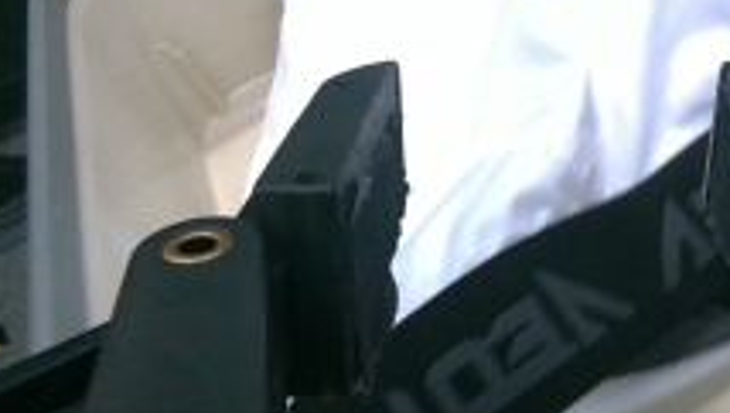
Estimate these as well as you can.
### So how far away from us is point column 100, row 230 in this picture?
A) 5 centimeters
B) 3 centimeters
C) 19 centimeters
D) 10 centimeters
C)

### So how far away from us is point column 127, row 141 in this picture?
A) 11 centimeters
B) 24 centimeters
B)

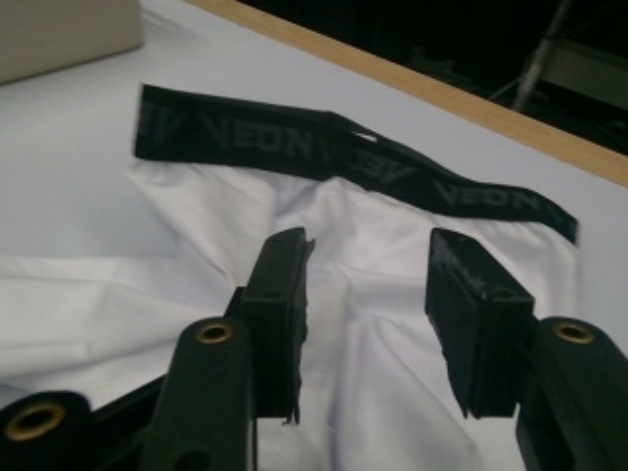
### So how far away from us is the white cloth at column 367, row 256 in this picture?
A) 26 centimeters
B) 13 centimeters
A)

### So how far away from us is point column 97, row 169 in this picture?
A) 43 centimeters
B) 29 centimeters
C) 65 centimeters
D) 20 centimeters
B)

